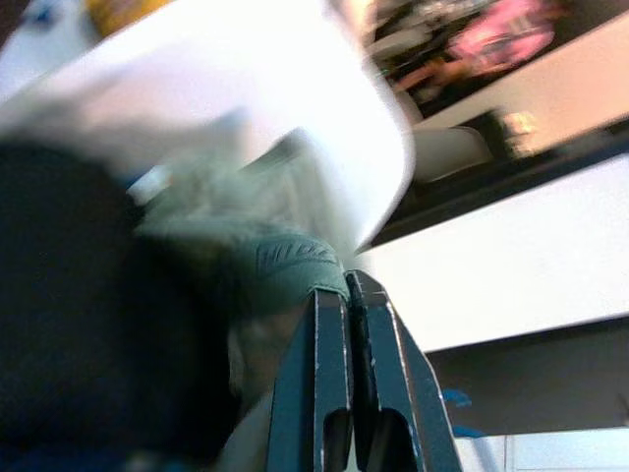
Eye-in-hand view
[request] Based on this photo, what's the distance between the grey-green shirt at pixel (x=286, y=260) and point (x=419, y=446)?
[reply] The distance is about 3.1 in.
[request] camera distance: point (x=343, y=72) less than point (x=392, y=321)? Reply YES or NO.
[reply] NO
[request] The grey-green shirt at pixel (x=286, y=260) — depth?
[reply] Somewhere near 5.1 in.
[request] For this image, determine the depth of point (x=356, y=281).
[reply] Looks like 3.8 in.
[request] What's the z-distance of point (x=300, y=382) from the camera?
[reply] Somewhere near 2.7 in.
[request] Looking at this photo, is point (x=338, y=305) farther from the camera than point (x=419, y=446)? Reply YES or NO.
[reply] YES
